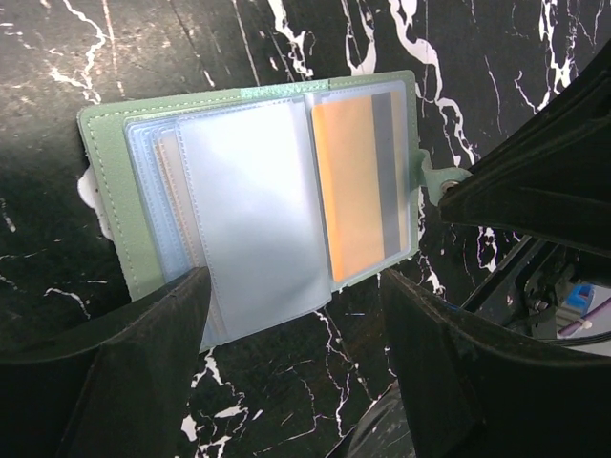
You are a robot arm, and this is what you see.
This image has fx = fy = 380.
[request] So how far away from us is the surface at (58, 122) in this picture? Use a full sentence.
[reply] The z-distance from the camera to the surface at (58, 122) is 12.1 cm.
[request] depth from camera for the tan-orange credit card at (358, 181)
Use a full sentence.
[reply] The z-distance from the camera to the tan-orange credit card at (358, 181) is 18.3 cm.
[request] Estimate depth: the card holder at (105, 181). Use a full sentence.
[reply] Measured from the camera, the card holder at (105, 181) is 13.0 cm away.
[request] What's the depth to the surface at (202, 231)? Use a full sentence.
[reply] Relative to the camera, the surface at (202, 231) sits at a depth of 14.6 cm.
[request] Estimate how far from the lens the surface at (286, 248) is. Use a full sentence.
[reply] In camera coordinates, the surface at (286, 248) has a depth of 16.4 cm.
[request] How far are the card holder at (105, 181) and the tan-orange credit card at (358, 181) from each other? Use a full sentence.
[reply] The tan-orange credit card at (358, 181) lies at a distance from the card holder at (105, 181) of about 11.0 cm.
